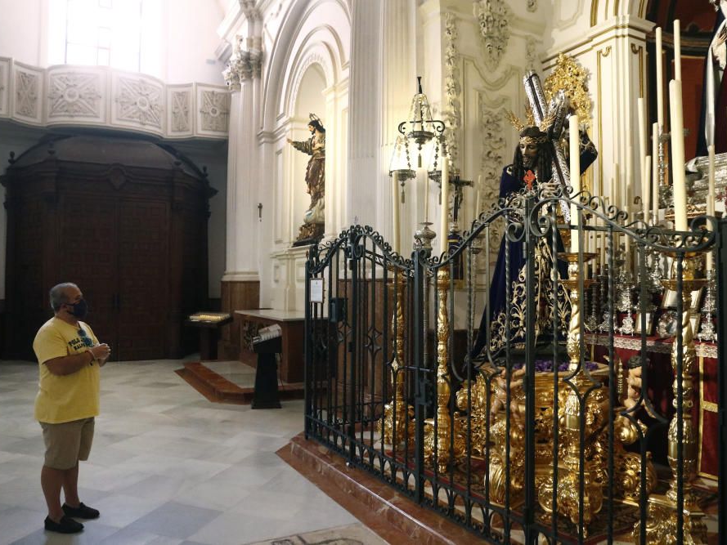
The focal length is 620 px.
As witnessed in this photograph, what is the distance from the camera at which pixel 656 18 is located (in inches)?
224

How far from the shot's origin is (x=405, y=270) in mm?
4245

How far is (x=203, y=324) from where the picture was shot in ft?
35.1

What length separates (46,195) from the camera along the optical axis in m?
11.2

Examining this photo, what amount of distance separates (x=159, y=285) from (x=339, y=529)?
31.5 ft

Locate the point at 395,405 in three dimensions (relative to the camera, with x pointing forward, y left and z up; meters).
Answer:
(4.01, -0.21, -0.87)

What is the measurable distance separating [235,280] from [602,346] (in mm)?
7946

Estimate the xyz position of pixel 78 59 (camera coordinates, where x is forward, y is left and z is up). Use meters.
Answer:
(12.60, 5.85, 4.38)

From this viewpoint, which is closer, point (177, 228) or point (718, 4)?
point (718, 4)

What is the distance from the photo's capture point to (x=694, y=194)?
4.57m

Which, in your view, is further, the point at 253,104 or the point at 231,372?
the point at 253,104

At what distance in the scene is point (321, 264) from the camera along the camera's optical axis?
5013 mm

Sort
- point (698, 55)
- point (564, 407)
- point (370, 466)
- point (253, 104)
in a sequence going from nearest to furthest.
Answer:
point (564, 407) → point (370, 466) → point (698, 55) → point (253, 104)

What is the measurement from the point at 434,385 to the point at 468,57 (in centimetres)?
366

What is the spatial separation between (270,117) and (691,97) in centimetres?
750

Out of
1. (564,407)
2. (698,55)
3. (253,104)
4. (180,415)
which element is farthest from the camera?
(253,104)

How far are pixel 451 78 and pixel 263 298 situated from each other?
6.53 meters

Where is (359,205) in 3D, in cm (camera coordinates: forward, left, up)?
(617, 4, 67)

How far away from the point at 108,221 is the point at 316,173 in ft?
14.8

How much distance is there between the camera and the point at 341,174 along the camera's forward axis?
9.09m

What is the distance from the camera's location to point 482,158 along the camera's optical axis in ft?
20.1

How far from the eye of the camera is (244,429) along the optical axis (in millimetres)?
6053

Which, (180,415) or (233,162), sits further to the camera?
(233,162)
